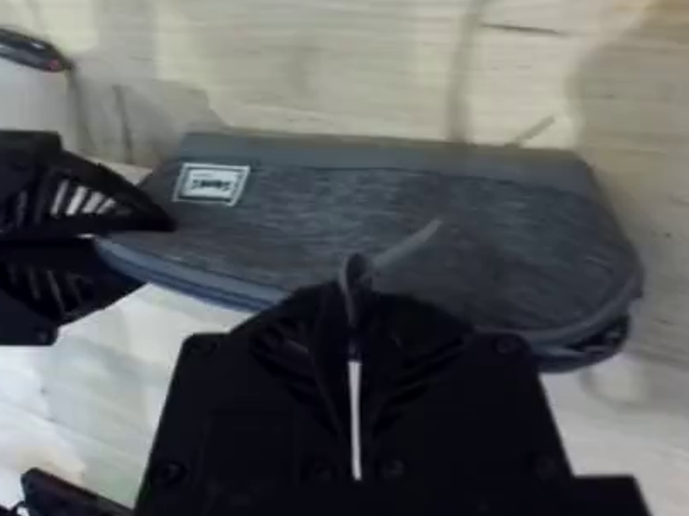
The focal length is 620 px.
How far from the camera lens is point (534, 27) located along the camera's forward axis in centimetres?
24.5

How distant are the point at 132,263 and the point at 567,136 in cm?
18.6

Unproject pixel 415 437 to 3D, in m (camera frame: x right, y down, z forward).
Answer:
(0.014, 0.036, 0.123)

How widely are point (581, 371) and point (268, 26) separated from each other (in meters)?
0.220

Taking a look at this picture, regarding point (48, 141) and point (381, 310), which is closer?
point (381, 310)

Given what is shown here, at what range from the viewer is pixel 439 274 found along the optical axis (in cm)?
22.4

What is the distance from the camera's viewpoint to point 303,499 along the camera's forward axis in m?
0.105

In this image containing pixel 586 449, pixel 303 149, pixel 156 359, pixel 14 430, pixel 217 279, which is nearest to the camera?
pixel 217 279

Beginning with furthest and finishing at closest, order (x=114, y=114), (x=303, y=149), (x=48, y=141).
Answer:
(x=114, y=114), (x=303, y=149), (x=48, y=141)

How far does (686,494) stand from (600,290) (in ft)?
0.480

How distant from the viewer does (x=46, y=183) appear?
250 millimetres

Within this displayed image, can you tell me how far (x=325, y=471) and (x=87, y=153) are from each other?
313 millimetres

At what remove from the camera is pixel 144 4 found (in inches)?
12.42

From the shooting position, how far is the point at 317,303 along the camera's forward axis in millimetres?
168

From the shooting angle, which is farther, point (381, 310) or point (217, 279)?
point (217, 279)

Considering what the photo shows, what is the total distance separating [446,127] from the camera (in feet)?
0.901

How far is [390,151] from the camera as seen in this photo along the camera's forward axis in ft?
0.894

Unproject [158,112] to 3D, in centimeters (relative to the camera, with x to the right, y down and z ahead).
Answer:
(-10.1, -7.9, 33.7)

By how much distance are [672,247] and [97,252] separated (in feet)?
0.795

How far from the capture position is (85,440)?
18.91 inches

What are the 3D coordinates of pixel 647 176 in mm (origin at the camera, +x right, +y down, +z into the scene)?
(122, -33, 248)

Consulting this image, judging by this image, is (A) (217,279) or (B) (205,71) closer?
(A) (217,279)

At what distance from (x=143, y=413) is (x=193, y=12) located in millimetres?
276
